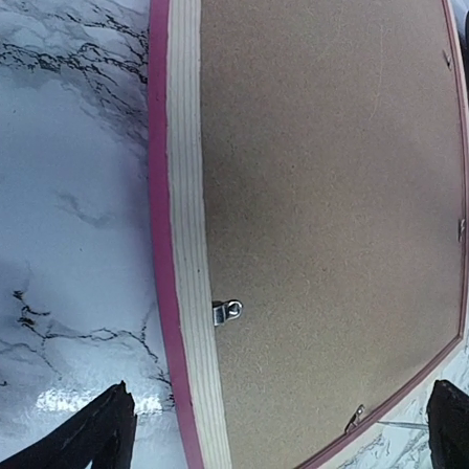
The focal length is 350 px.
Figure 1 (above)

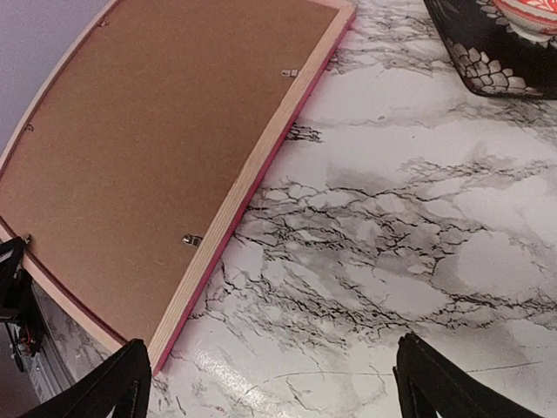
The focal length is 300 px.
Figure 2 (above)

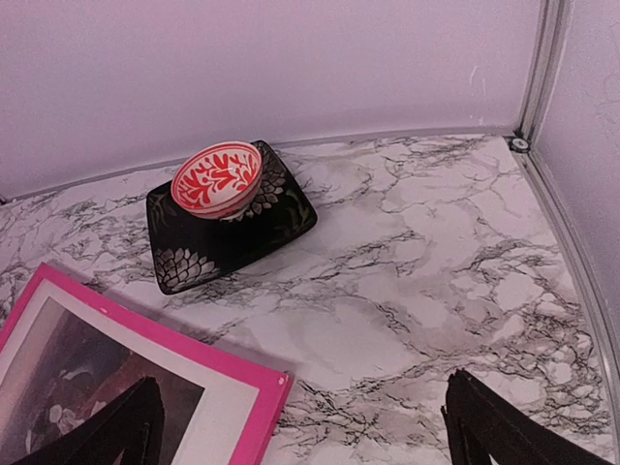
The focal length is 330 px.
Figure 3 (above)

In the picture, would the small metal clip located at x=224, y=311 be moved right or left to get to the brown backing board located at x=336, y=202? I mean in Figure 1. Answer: right
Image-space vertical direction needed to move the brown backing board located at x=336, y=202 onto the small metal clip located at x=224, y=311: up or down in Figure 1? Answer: down
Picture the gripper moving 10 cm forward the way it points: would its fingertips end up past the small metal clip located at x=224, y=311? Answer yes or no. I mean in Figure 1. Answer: yes
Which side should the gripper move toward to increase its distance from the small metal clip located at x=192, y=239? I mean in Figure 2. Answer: right
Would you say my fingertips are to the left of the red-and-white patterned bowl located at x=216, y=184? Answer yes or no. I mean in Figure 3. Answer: no
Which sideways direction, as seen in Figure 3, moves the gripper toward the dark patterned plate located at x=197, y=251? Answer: left
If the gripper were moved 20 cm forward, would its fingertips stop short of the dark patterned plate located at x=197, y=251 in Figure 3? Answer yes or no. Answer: yes
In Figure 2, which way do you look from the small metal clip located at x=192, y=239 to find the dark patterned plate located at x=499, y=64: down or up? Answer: up
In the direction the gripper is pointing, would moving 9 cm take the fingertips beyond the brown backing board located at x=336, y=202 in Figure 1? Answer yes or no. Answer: no
